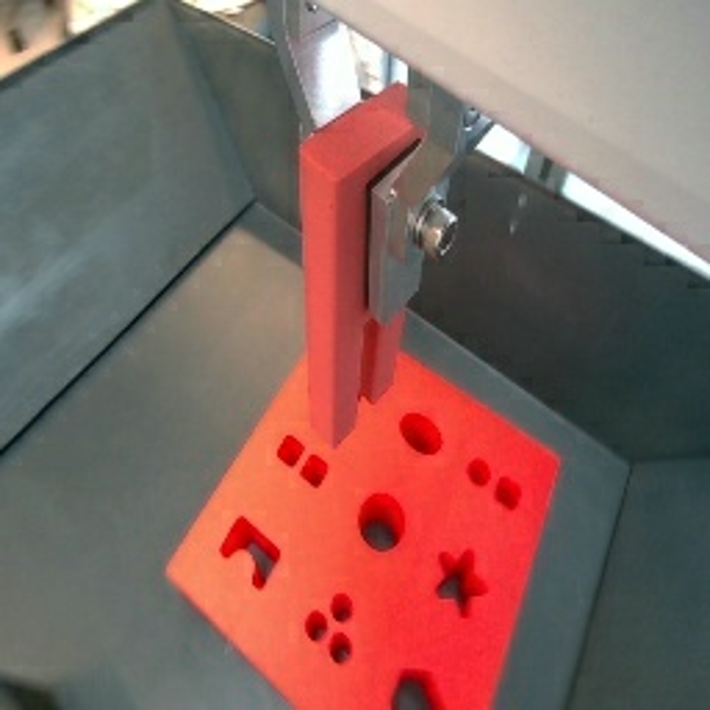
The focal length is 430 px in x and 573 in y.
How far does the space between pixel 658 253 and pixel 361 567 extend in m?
0.283

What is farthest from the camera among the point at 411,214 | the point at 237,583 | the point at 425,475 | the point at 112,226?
the point at 112,226

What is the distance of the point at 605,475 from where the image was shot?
1.345 feet

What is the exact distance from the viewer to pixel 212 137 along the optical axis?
0.528 meters

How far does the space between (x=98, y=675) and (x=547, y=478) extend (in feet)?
1.234

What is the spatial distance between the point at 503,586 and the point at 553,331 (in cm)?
18.5

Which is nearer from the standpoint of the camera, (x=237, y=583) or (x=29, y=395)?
(x=237, y=583)

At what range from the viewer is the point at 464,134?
3.89 inches

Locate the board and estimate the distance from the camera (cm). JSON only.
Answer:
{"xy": [386, 528], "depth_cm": 37.2}

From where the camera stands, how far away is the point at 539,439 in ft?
1.394

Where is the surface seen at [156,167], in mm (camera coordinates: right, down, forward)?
(-215, -159, 486)

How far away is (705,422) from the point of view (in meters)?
0.355

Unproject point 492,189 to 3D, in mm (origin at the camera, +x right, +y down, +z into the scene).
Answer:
(128, -109, 379)

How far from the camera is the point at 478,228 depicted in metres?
0.403

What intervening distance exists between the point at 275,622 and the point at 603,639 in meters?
0.254

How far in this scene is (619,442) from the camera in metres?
0.411

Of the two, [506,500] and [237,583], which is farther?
[506,500]

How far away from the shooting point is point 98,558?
14.60 inches
